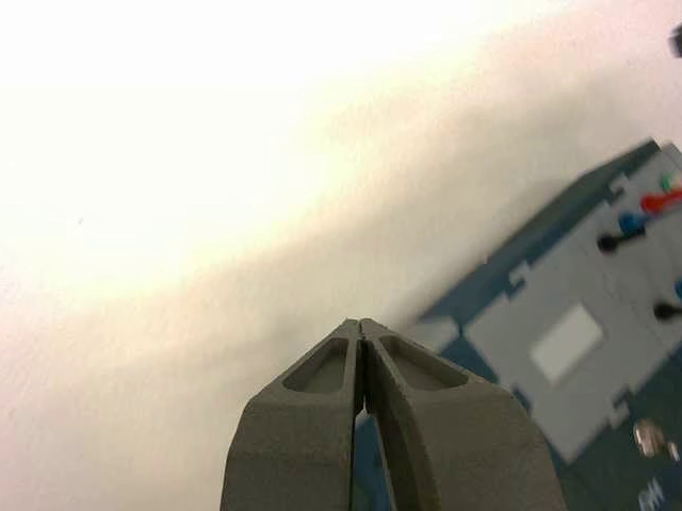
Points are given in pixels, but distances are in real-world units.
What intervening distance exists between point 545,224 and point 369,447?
0.622 ft

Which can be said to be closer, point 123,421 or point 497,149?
point 123,421

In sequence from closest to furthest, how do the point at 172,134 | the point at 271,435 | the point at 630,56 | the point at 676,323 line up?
the point at 271,435 → the point at 676,323 → the point at 172,134 → the point at 630,56

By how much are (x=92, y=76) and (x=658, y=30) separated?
1.691ft

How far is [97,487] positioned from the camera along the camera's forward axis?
0.305 metres

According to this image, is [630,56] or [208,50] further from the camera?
[630,56]

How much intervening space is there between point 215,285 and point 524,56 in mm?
339

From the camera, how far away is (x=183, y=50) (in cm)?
37.2

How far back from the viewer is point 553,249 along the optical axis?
0.963 feet

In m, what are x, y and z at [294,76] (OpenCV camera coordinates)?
(-0.039, -0.149, 0.383)

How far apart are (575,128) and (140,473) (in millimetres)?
449

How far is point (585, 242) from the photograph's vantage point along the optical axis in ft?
0.978

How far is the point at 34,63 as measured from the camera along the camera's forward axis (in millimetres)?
351

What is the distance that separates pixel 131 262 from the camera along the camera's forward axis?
33.6 cm

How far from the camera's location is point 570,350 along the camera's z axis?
28.4cm

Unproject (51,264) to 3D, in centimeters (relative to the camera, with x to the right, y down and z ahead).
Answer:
(-20.9, 0.7, 32.6)

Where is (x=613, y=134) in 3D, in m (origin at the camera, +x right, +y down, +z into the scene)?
(0.245, -0.109, 0.420)

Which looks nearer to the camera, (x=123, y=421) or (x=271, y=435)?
(x=271, y=435)

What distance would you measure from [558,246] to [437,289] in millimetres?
102

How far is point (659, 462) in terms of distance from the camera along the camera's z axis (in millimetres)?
280

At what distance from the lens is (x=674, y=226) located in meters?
0.311

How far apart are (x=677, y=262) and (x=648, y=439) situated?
11.5 cm

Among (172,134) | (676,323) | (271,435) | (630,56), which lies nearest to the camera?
(271,435)
